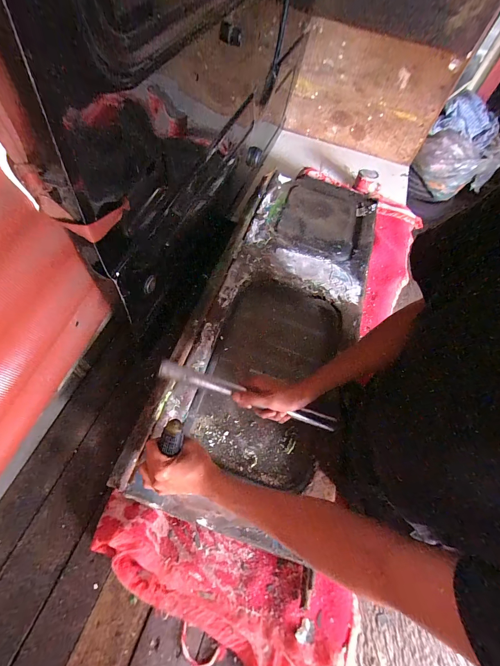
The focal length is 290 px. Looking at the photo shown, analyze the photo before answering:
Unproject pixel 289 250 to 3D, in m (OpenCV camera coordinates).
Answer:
(0.107, -0.226, 0.798)

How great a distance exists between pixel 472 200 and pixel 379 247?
4.507 feet

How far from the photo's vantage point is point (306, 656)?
477 millimetres

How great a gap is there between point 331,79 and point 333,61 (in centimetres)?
5.0

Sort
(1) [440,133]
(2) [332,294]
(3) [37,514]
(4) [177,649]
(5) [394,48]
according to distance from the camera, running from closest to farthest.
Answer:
1. (4) [177,649]
2. (3) [37,514]
3. (2) [332,294]
4. (5) [394,48]
5. (1) [440,133]

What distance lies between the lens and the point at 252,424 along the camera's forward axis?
0.59 metres

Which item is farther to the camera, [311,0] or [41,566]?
[311,0]

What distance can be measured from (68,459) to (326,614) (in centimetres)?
54.0

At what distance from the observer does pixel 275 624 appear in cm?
49.0

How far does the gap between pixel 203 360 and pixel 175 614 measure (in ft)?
1.40

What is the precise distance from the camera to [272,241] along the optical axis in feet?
2.65

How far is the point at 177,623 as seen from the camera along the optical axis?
0.49m

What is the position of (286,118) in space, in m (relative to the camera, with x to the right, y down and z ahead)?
(0.148, -0.869, 1.163)

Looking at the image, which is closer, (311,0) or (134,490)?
(134,490)

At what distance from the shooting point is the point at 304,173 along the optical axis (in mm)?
985

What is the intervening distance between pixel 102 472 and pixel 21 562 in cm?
17.2

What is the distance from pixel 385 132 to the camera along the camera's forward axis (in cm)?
112.3

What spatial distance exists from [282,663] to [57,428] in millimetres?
562

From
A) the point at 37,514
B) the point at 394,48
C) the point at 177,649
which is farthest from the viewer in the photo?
the point at 394,48

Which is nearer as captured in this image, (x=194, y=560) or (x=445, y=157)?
(x=194, y=560)

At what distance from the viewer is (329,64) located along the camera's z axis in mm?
1012

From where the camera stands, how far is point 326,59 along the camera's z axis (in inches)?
39.62

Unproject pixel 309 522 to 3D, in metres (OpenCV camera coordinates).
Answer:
(0.073, 0.231, 0.366)
